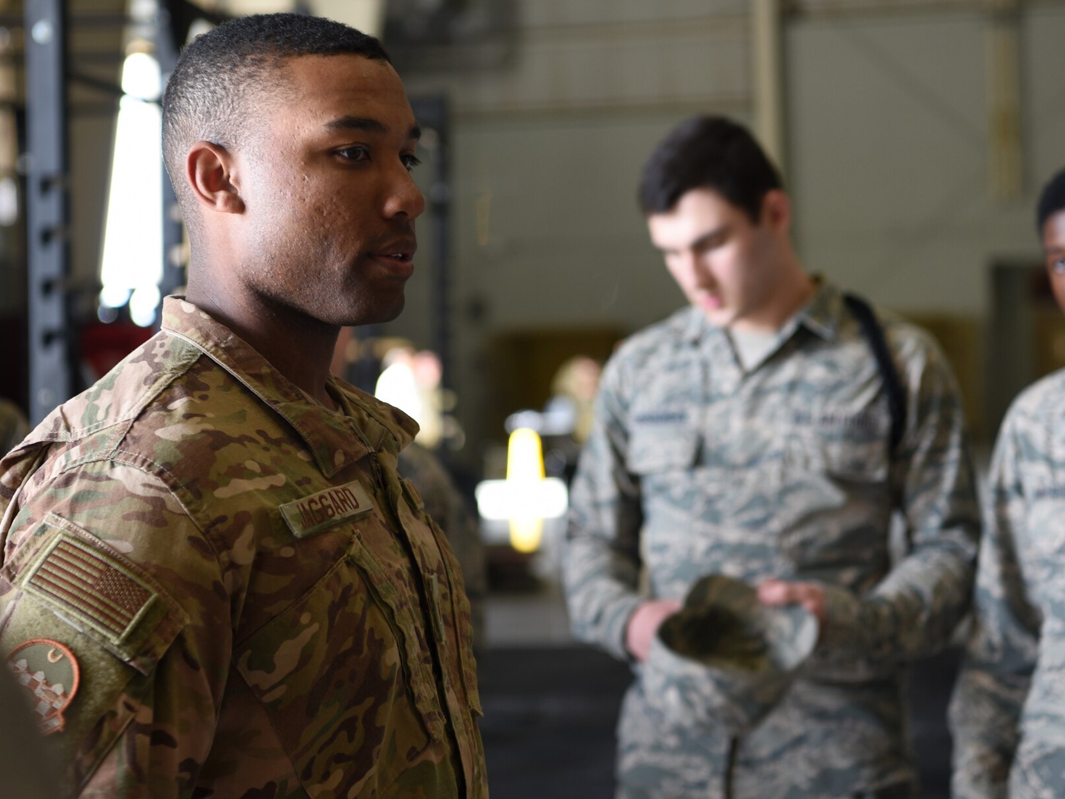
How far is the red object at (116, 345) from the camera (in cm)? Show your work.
Endpoints: (93, 372), (150, 326)
True size ~ 23.5 cm
Apparent size = sqrt((150 - 93)**2 + (372 - 326)**2) = 73 px
Focal length ~ 1240 px
Distance = focal length * true size / apparent size = 1240 * 23.5 / 73 = 399.2 cm
